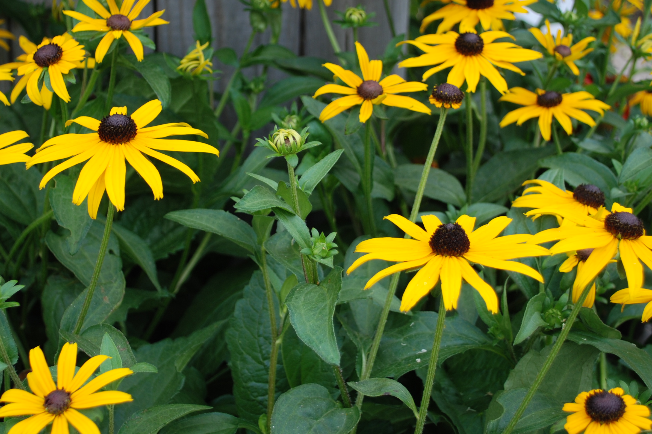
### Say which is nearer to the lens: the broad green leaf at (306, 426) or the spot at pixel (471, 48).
broad green leaf at (306, 426)

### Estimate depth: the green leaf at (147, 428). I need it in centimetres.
47.1

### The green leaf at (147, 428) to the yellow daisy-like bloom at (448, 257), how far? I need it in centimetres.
15.7

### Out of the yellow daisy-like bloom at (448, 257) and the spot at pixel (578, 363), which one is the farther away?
spot at pixel (578, 363)

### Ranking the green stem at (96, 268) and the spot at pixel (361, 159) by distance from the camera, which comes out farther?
spot at pixel (361, 159)

